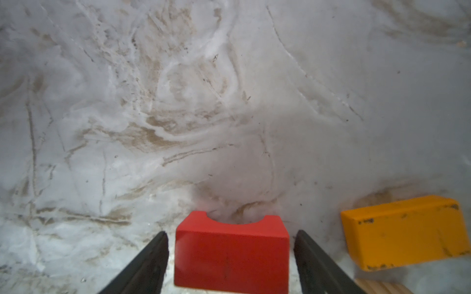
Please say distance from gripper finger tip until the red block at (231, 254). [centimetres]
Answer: 1.1 centimetres
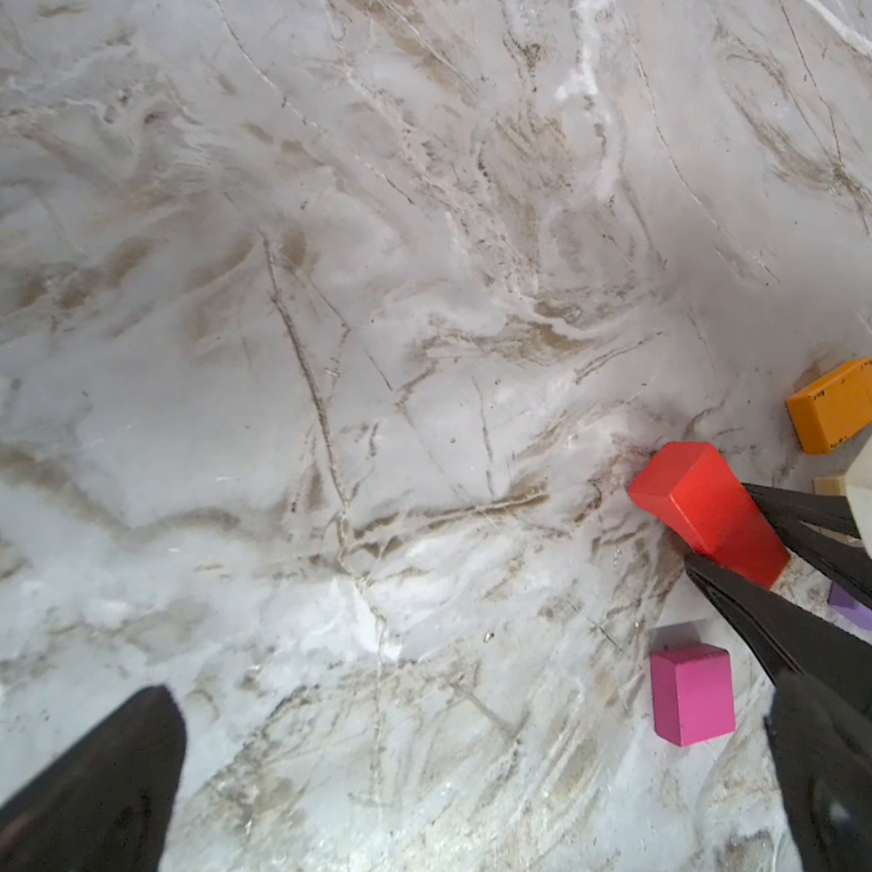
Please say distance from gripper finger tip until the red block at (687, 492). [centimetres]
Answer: 16.3 centimetres
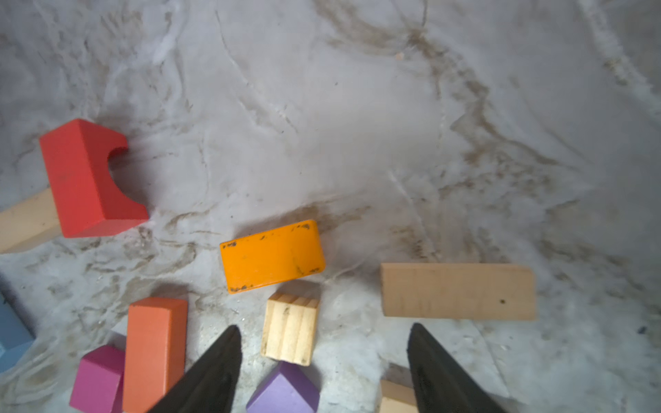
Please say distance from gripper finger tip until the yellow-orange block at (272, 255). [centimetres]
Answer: 5.4 centimetres
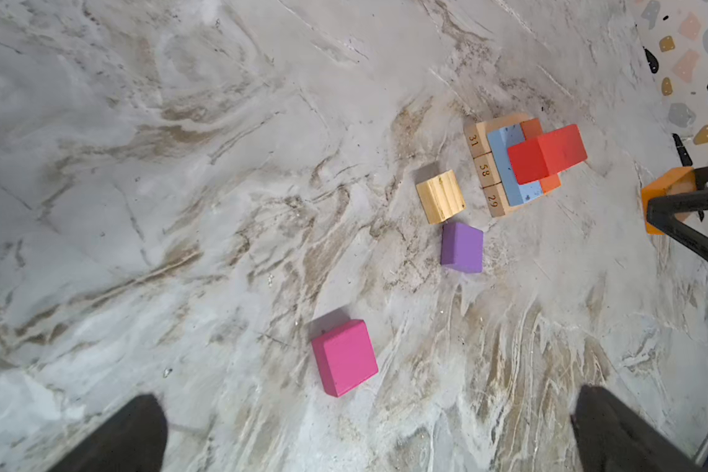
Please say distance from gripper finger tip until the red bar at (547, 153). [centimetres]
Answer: 26.9 centimetres
